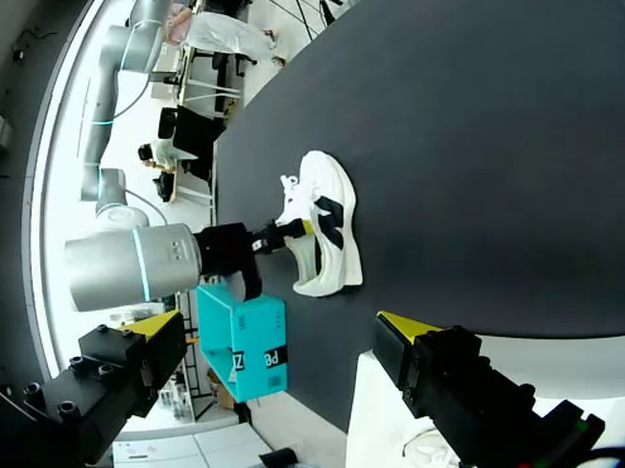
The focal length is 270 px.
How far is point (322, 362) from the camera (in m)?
0.549
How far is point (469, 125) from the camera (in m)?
0.290
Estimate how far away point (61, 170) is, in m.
2.572
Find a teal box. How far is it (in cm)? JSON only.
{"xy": [241, 334], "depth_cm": 62.3}
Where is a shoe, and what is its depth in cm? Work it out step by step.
Pixel: (323, 177)
Opposite edges: (327, 294), (333, 157)
Size in pixels = sqrt((333 - 327)^2 + (294 - 157)^2) = 137 px
True size ≈ 24.9 cm
Distance from the camera = focal length * true size / size in pixels = 270 * 24.9 / 137 = 49.1 cm
